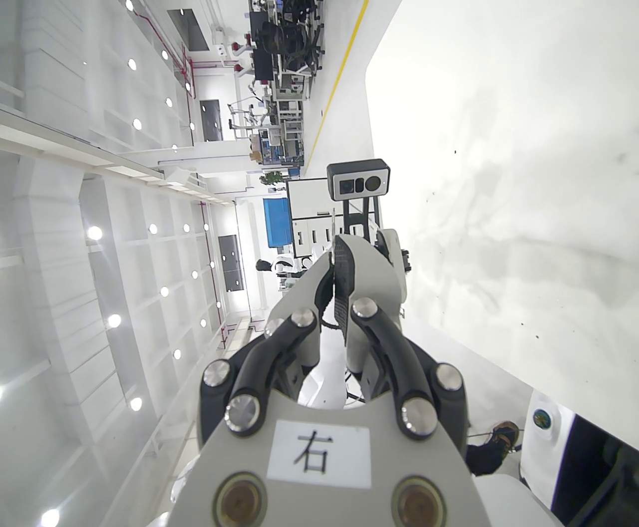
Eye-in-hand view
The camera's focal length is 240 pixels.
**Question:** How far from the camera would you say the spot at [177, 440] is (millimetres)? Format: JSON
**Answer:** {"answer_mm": 3968}

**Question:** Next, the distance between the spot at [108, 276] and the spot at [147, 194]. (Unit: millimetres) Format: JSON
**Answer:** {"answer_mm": 1762}

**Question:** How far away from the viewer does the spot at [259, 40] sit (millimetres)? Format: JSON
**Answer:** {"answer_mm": 3641}

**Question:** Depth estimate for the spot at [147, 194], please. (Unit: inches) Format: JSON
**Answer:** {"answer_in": 168.4}

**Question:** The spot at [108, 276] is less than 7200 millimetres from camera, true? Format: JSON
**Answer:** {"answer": true}

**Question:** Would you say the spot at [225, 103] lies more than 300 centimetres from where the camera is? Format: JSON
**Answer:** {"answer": true}

